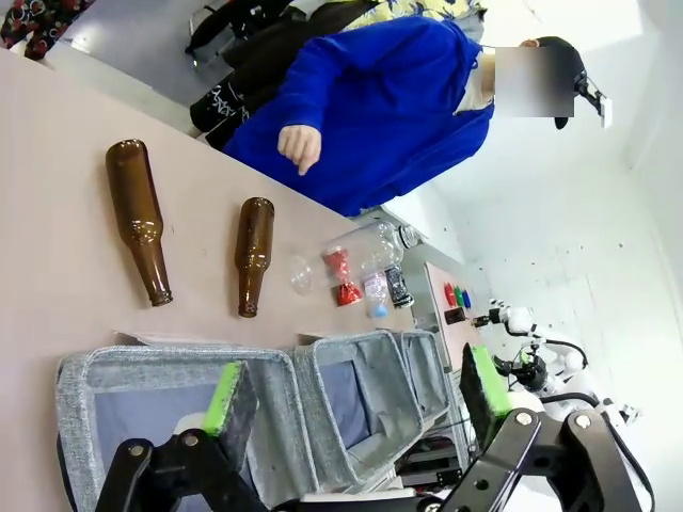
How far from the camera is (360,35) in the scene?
732 millimetres

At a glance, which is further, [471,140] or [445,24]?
[471,140]

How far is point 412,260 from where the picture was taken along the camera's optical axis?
96.72 inches

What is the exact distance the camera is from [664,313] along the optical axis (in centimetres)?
243.6

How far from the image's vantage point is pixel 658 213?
239.2cm

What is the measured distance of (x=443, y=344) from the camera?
187.1 centimetres

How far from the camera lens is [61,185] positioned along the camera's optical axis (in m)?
0.337

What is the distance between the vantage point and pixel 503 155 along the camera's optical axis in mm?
2680

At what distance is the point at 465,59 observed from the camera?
2.440 feet

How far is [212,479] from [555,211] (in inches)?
140.17

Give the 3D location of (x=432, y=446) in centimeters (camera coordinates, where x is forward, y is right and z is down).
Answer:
(220.6, 57.6, 116.8)

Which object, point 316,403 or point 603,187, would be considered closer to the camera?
point 316,403

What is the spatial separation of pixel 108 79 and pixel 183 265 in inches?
51.11

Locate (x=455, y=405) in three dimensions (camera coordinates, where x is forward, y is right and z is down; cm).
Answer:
(186.0, 59.1, 75.1)

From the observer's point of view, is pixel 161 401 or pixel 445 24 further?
pixel 445 24

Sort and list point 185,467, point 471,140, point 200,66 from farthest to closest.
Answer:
point 200,66 > point 471,140 > point 185,467

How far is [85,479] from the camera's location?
22.7 centimetres

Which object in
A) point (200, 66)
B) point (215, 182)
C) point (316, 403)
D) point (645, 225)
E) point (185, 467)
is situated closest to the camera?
point (185, 467)

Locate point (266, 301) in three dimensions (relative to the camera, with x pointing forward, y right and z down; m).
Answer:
(0.605, -0.120, 0.063)

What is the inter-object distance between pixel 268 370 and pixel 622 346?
3345mm

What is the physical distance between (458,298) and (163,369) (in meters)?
2.227

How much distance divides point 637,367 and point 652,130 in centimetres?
194.9

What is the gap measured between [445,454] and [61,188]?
239.5 centimetres
